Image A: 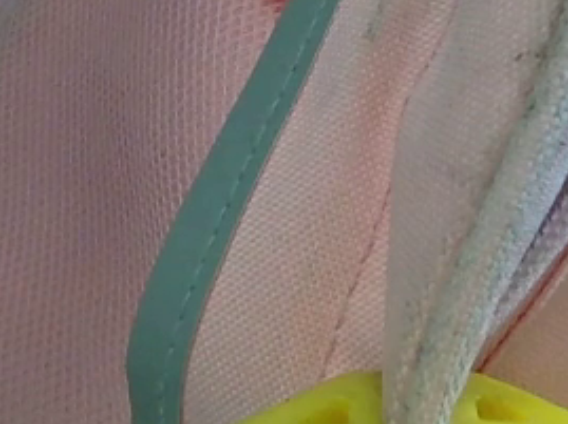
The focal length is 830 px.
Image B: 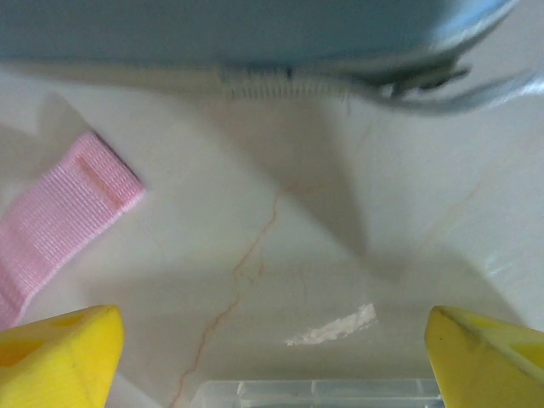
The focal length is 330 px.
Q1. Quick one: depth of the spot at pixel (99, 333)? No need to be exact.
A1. 3 inches, roughly.

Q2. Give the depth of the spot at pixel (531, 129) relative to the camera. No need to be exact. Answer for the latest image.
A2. Depth: 3 inches.

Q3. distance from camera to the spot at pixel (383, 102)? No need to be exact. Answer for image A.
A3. It's roughly 5 inches from the lens.

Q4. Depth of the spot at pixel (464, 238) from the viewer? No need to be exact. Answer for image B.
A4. 4 inches, roughly.

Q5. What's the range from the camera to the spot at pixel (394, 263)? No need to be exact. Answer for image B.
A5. The spot at pixel (394, 263) sits about 4 inches away.

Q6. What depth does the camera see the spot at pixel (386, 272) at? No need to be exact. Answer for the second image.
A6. Its depth is about 4 inches.

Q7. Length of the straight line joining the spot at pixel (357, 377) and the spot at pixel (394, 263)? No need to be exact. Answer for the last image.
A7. About 2 inches.

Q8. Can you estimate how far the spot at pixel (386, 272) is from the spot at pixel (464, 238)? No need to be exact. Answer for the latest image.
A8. It comes to 1 inch.

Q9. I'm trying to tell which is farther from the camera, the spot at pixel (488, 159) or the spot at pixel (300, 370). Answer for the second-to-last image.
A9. The spot at pixel (300, 370) sits farther back.

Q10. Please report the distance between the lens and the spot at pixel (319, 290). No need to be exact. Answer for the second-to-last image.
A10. 5 inches or so.

